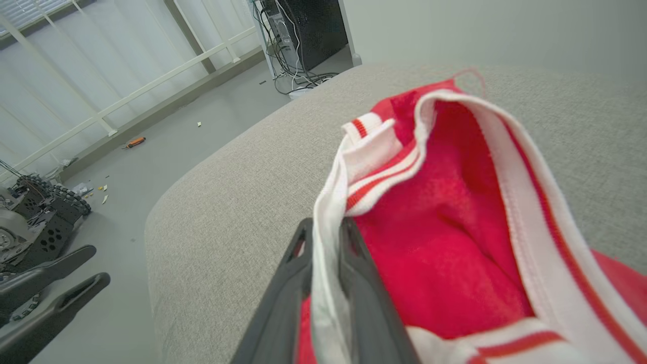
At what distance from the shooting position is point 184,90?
175.0 centimetres

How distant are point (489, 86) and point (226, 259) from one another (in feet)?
1.028

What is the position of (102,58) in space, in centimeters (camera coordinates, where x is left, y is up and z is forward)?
(129.2, 83.7, 140.9)

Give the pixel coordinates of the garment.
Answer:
[455,228]

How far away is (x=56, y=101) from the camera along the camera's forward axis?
1.373 meters

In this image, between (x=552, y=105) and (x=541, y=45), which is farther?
(x=541, y=45)

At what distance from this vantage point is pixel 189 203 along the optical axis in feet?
1.037

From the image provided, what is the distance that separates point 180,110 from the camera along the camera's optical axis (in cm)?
178.0

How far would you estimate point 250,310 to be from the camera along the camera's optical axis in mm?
174

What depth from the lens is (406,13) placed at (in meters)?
0.640

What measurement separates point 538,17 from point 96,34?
6.549 ft

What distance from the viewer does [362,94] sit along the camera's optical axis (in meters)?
0.343

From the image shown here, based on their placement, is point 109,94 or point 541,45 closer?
point 541,45

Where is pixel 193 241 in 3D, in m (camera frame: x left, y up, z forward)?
(0.134, -0.042, 0.258)

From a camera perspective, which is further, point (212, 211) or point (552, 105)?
point (212, 211)

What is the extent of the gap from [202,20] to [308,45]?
72.5 cm

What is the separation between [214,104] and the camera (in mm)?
1706

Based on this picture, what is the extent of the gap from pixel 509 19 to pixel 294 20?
1.300 metres
